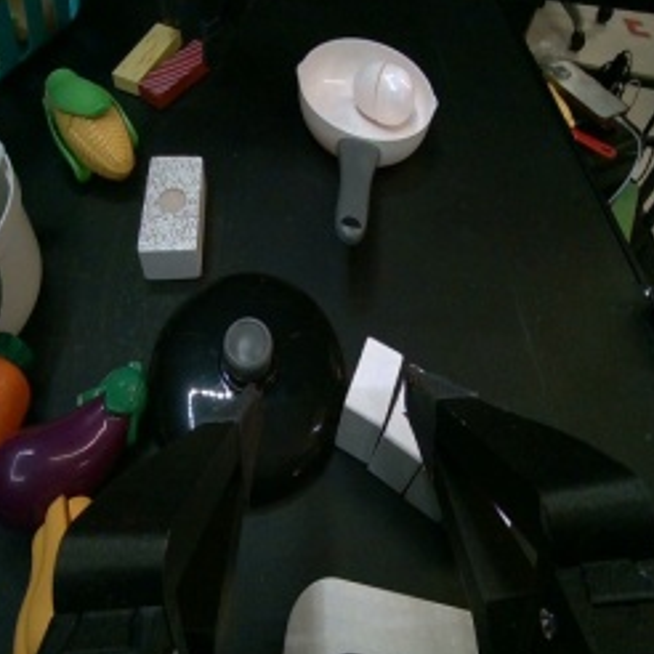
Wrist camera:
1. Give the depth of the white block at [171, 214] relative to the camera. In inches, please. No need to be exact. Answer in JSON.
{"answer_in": 11}
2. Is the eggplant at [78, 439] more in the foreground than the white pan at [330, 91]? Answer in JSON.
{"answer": true}
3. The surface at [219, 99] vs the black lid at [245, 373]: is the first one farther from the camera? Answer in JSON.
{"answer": true}
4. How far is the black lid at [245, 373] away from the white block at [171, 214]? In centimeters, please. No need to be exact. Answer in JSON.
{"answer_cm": 11}
